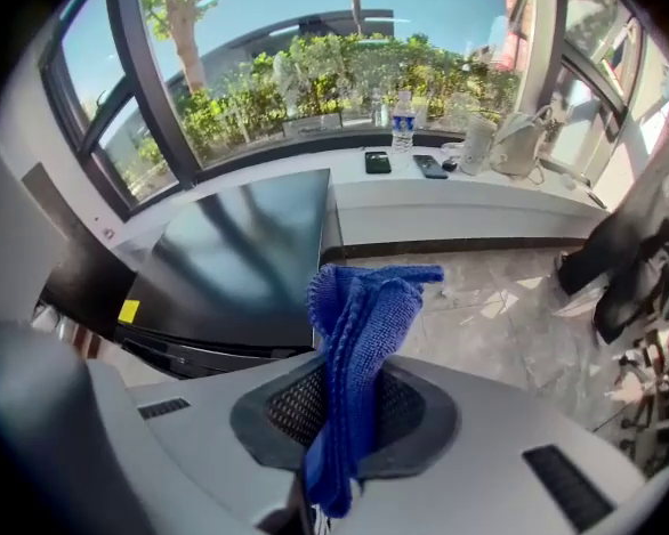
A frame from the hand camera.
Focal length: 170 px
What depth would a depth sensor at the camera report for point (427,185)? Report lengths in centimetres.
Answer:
46.5
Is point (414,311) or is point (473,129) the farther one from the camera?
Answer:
point (473,129)
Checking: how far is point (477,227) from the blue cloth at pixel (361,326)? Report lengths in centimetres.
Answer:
80.7
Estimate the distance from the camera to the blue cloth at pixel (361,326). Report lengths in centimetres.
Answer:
9.0
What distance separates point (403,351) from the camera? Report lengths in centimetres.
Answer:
57.2
